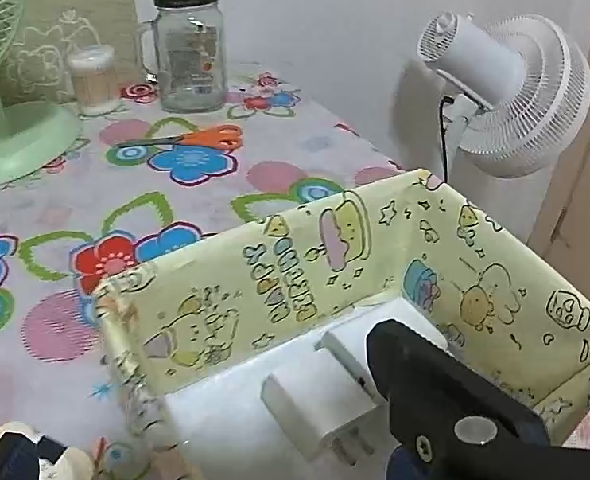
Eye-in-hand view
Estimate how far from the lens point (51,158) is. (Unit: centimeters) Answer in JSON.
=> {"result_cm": 45.5}
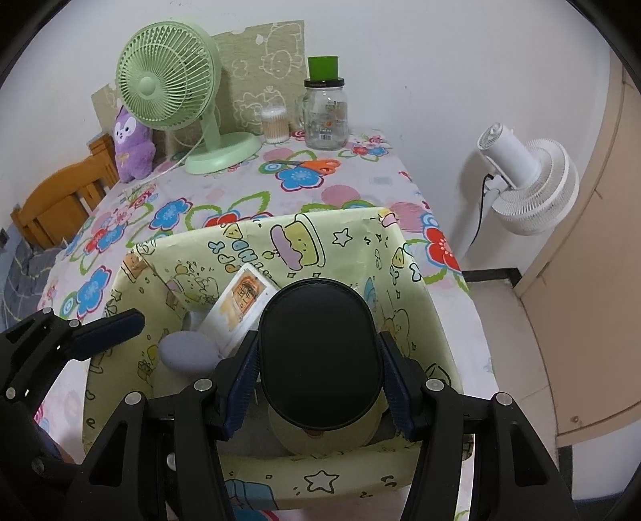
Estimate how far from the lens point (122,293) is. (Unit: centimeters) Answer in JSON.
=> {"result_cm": 13.0}
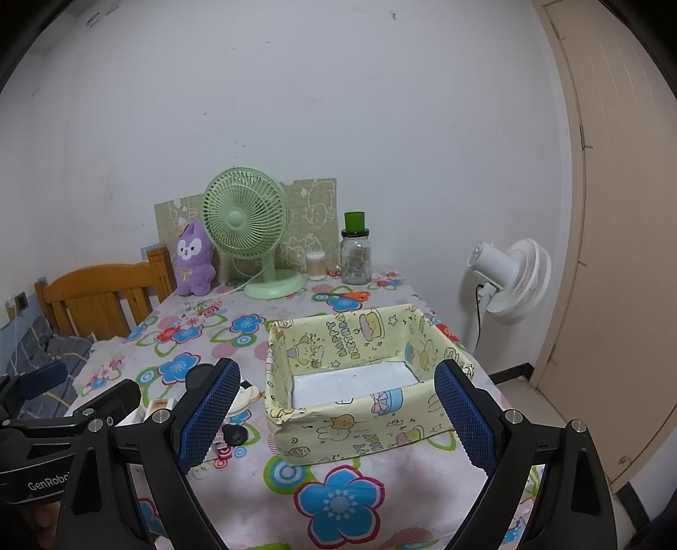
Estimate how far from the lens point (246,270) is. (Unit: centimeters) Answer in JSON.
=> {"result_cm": 78.4}
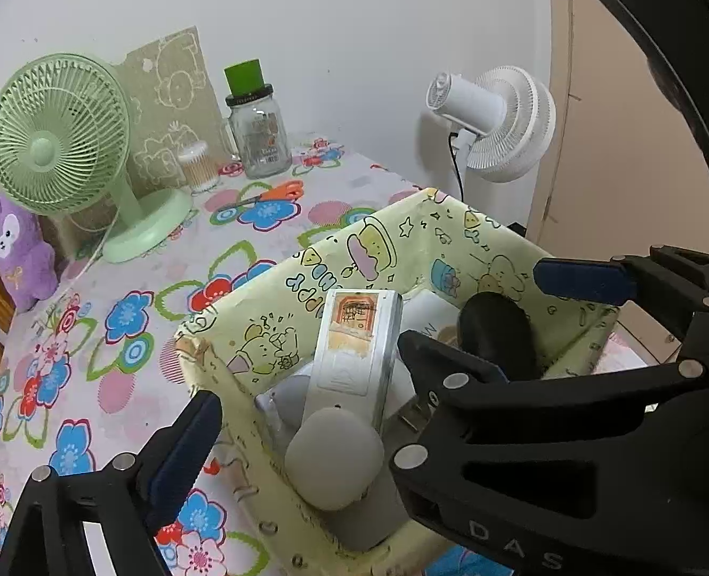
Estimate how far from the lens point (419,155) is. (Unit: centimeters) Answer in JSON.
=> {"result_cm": 80.1}
